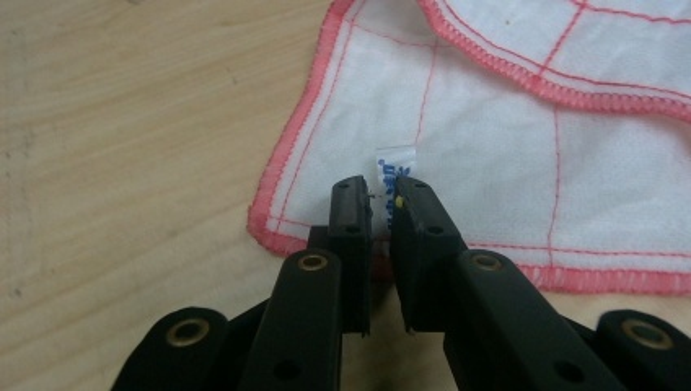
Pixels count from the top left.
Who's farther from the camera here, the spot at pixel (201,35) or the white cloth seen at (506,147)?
The spot at pixel (201,35).
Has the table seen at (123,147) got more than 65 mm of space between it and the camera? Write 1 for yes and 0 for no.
1
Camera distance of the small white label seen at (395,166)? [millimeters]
112 mm.
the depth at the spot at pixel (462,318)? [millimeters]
61 mm.
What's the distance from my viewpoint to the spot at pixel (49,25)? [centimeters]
18.3 cm.
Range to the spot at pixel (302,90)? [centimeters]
14.3 cm.
